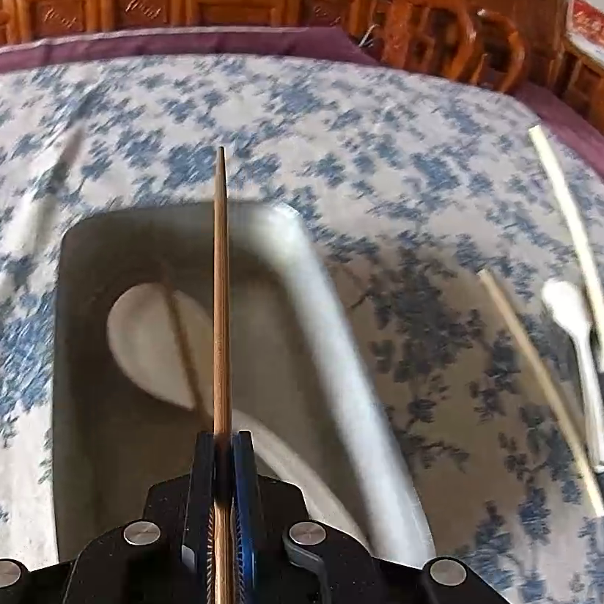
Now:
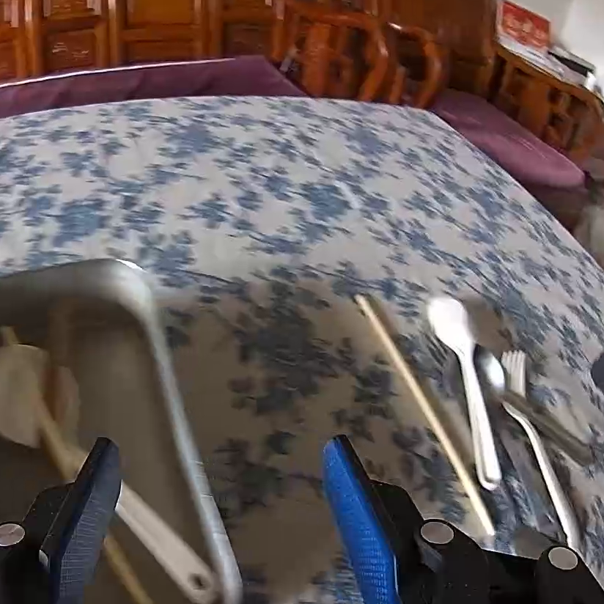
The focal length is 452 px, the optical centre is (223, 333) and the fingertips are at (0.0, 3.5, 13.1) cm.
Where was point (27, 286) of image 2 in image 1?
[158, 222]
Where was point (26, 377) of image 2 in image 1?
[164, 319]
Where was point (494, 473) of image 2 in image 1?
out of view
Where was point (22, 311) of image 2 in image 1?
[151, 248]
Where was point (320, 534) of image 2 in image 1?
[463, 508]
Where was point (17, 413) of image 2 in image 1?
[155, 359]
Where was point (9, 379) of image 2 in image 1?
[143, 318]
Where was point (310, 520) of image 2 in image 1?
[453, 492]
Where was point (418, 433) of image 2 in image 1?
[541, 412]
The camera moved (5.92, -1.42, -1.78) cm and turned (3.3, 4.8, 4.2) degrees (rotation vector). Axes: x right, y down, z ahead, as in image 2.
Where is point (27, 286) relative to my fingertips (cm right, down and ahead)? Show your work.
Same point in image 1: (158, 222)
Lens distortion: too large to triangulate
Estimated depth: about 24.6 cm
Right of the camera: about -11.5 cm
Down from the camera: about -2.7 cm
Offset = (right, down, depth) - fingertips = (-11.5, -2.7, 24.6) - (0.0, 3.5, 13.1) = (-11.5, -6.2, 11.5) cm
If I closed now, would that point be between the fingertips? no
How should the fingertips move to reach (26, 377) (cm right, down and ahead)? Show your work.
Same point in image 1: (164, 319)
Lens distortion: too large to triangulate
Estimated depth: about 22.5 cm
Right of the camera: about -10.6 cm
Down from the camera: about 2.4 cm
Offset = (right, down, depth) - fingertips = (-10.6, 2.4, 22.5) - (0.0, 3.5, 13.1) = (-10.6, -1.1, 9.4) cm
If I closed now, would that point be between the fingertips? no
